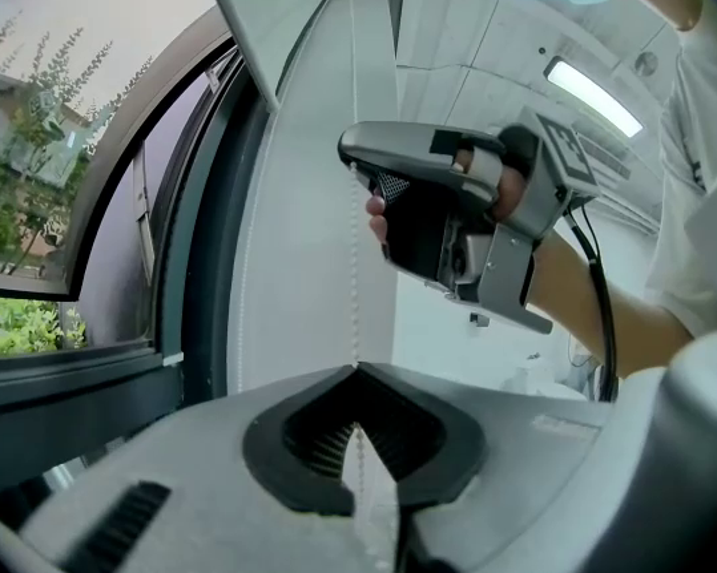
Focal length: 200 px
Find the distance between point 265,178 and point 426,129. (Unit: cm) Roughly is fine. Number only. 25
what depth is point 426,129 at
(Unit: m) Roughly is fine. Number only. 0.09
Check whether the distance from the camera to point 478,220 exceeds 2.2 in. yes
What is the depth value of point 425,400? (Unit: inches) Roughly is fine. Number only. 3
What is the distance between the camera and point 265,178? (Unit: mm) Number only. 257
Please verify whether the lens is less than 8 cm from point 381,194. no
